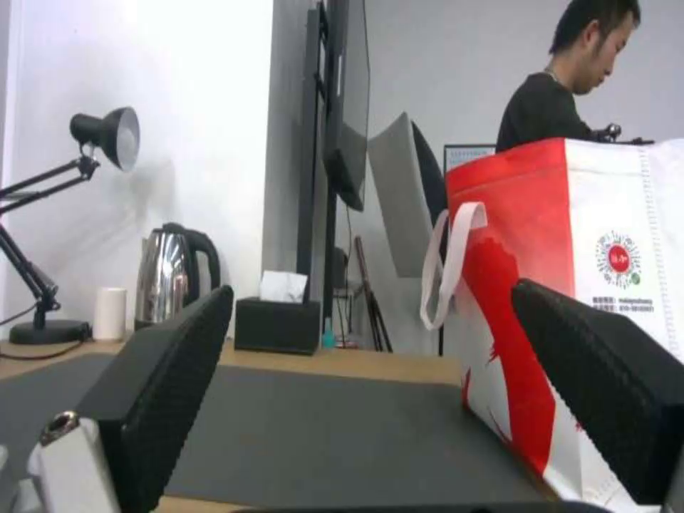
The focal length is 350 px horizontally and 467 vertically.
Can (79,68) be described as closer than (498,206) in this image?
No

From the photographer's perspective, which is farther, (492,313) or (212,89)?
(212,89)

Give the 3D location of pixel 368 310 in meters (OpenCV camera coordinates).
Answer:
(0.227, 0.372, 3.223)

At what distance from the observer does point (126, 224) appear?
1.03 metres

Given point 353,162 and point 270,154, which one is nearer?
point 270,154

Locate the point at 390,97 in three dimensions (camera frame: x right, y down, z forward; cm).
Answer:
(44.3, -111.9, 325.5)

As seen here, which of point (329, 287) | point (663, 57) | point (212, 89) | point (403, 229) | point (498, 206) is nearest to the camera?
point (498, 206)

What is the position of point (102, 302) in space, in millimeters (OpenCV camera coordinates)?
(-576, 82, 829)

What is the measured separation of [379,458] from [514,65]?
3367 millimetres

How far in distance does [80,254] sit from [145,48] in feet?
1.66

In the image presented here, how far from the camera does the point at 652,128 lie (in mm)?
2888

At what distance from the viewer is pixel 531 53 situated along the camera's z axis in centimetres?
304.9

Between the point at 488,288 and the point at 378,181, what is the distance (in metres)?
1.70

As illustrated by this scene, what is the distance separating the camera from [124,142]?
2.736 feet

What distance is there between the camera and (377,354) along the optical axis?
935 millimetres

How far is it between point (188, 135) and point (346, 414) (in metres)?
0.80

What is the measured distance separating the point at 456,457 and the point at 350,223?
112.04 inches

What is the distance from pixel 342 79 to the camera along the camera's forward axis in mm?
911

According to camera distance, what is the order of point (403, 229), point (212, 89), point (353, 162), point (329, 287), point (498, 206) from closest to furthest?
point (498, 206) → point (212, 89) → point (353, 162) → point (329, 287) → point (403, 229)

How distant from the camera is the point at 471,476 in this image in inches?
14.93

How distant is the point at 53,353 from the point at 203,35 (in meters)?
0.72

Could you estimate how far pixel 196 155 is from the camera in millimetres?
1007

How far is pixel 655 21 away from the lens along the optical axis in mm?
2909
